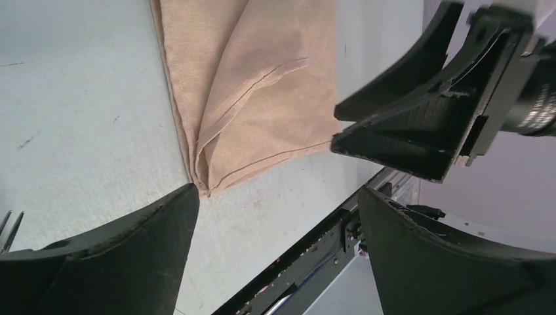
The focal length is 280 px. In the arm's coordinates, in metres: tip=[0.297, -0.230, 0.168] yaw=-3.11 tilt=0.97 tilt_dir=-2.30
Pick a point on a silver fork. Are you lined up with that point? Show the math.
Silver fork: at (14, 232)
Where the gripper would land if lowered vertically: (154, 149)
Gap right in the picture ≈ -0.103 m
Gap up in the picture ≈ -0.045 m
Picture right, in the arm's axes = (cos(yaw), sin(yaw)) = (cos(-3.11), sin(-3.11)) = (-1.000, -0.032)
Picture up, in the arm's axes = (-sin(yaw), cos(yaw)) = (0.032, -1.000)
Move = gap right × picture right + gap up × picture up = -0.103 × (-1.000, -0.032) + (-0.045) × (0.032, -1.000) = (0.102, 0.048) m
Goal = tip + move = (0.297, -0.230) + (0.102, 0.048) = (0.399, -0.182) m
Distance to move = √(0.102² + 0.048²) = 0.113 m
Lined up (within 0.02 m)? 0.113 ≥ 0.02, so no
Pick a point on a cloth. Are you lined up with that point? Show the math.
Cloth: at (248, 48)
Where the gripper would land if lowered vertically: (154, 149)
Gap right in the picture ≈ 0.109 m
Gap up in the picture ≈ 0.096 m
Picture right, in the arm's axes = (cos(yaw), sin(yaw)) = (cos(-3.11), sin(-3.11)) = (-1.000, -0.032)
Picture up, in the arm's axes = (-sin(yaw), cos(yaw)) = (0.032, -1.000)
Move = gap right × picture right + gap up × picture up = 0.109 × (-1.000, -0.032) + 0.096 × (0.032, -1.000) = (-0.106, -0.099) m
Goal = tip + move = (0.297, -0.230) + (-0.106, -0.099) = (0.191, -0.329) m
Distance to move = √((-0.106)² + (-0.099)²) = 0.145 m
Lined up (within 0.02 m)? 0.145 ≥ 0.02, so no
